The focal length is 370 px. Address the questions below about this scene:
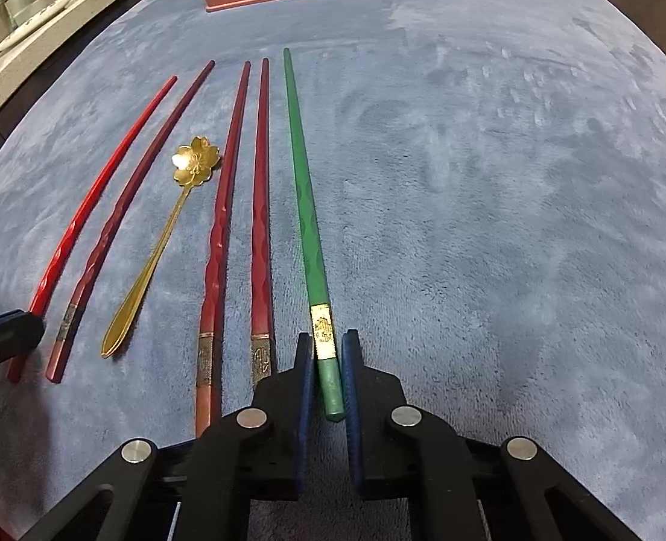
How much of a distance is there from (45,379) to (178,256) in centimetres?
9.6

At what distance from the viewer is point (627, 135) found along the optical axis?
5.97 inches

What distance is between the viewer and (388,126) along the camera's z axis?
17.6 centimetres

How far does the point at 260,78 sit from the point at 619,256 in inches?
8.94

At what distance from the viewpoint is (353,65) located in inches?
8.26

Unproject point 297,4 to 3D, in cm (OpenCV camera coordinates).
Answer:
(-3.3, -24.9, 28.5)

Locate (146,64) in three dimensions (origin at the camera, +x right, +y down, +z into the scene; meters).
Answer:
(-0.173, -0.188, 0.275)

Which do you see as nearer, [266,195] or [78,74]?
[266,195]

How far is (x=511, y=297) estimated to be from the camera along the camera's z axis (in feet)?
0.404

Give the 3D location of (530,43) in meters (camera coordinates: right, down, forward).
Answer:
(0.143, -0.161, 0.205)

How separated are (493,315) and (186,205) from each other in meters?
0.145

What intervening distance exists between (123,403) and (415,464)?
0.117 meters

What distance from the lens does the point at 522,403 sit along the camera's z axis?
0.344 feet

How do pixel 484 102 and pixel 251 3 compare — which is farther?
pixel 251 3

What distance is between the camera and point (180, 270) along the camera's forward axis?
153 mm

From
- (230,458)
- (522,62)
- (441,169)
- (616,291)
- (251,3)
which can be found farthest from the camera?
(251,3)

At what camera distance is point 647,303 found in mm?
109

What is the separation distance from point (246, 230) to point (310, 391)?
0.086 m

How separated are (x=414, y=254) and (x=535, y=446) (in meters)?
0.087

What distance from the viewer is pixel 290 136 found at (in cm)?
18.4

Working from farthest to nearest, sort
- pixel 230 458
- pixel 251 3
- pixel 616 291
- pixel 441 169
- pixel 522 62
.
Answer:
pixel 251 3
pixel 522 62
pixel 441 169
pixel 616 291
pixel 230 458

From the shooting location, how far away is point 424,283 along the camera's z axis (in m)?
0.132
